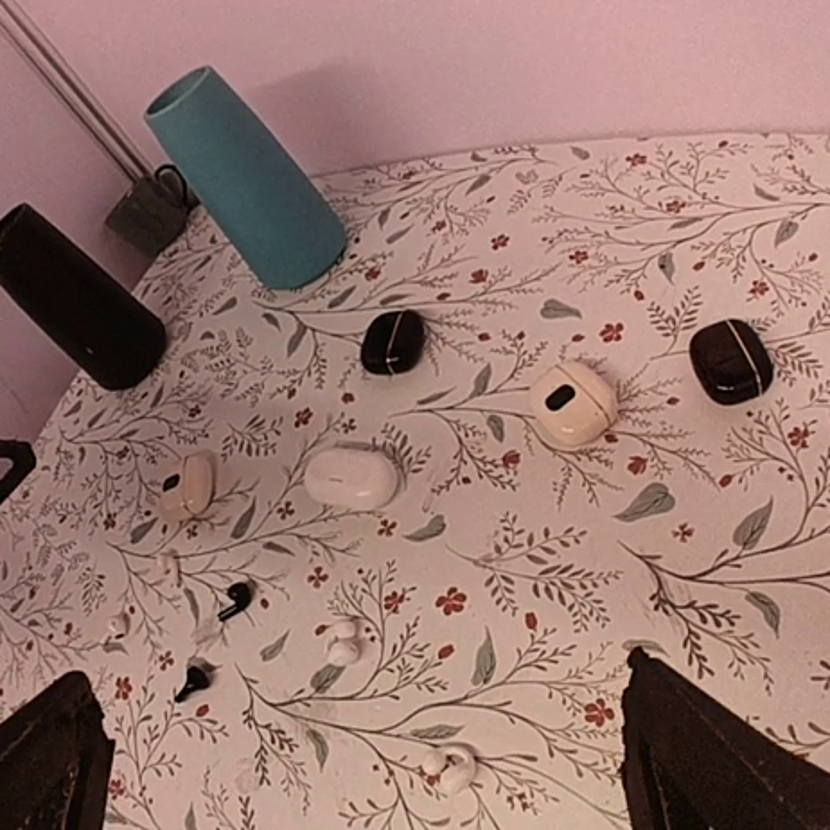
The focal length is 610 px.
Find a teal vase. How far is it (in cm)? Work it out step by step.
Position in the image: (266, 205)
Endpoints: (208, 209), (285, 150)
Apparent size = √((285 − 208)² + (209 − 150)²) = 97 px
Real size ≈ 8.4 cm
Depth = focal length × real size / apparent size = 610 × 8.4 / 97 = 52.8 cm
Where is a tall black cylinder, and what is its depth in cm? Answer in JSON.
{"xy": [74, 300], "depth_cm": 54.7}
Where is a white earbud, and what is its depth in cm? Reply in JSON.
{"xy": [450, 762], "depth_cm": 27.0}
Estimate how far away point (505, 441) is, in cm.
37.1
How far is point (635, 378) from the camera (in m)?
0.35
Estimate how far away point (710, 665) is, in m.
0.24
